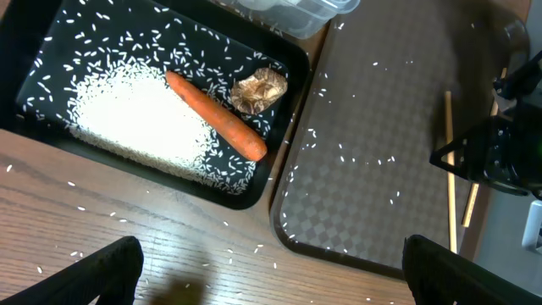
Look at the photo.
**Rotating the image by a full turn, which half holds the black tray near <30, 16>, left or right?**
left

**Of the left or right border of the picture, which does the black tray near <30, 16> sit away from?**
right

